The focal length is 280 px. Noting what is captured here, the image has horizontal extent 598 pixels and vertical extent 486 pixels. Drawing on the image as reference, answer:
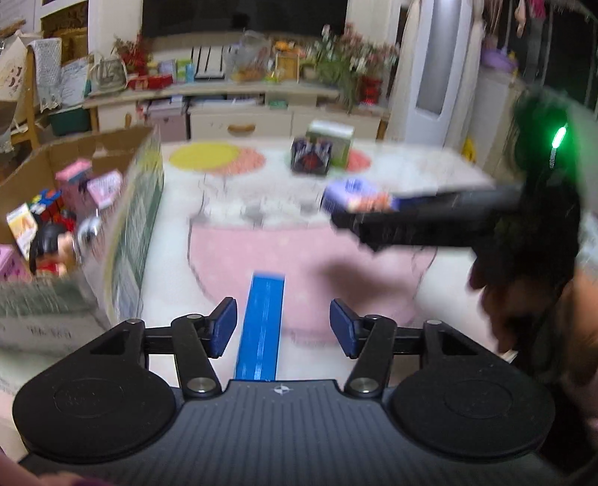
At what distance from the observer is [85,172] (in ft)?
0.856

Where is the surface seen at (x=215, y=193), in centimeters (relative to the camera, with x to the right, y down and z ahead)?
(-11.3, -7.1, 40.7)

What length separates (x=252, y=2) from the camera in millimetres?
1103

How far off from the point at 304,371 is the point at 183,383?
183mm

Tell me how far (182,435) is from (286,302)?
0.768ft

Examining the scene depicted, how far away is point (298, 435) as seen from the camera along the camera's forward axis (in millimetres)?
46

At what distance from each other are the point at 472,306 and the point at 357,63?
152.2 cm

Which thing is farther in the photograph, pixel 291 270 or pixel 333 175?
pixel 333 175

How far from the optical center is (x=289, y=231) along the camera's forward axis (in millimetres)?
357

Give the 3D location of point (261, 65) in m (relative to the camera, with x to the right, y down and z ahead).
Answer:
(-0.148, -0.876, 1.193)

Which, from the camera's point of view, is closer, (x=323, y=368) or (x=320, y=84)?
(x=323, y=368)

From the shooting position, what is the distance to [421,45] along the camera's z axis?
1.146 m

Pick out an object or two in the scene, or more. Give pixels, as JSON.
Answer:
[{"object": "blue strip", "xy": [261, 325]}]

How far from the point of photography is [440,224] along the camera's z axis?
6.13 inches

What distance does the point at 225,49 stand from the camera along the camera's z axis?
1.287 m

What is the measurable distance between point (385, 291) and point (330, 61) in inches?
60.18

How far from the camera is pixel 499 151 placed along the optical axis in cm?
134.5

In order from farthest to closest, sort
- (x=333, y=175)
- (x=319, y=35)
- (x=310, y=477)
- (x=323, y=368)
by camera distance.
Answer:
(x=319, y=35) → (x=333, y=175) → (x=323, y=368) → (x=310, y=477)
